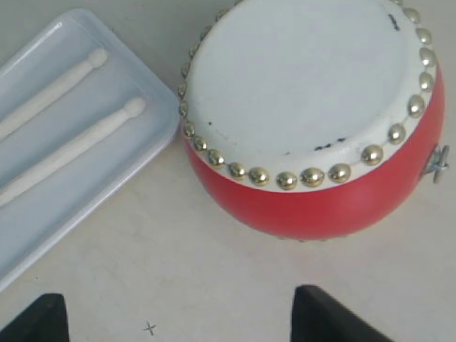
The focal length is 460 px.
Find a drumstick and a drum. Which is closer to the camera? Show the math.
Drumstick: at (74, 75), depth: about 40.8 cm
Drum: at (311, 89), depth: about 21.2 cm
Comparison: 21.2 < 40.8
Closer to the camera: drum
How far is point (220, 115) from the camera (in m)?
0.224
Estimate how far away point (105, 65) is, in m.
0.407
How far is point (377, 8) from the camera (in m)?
0.216
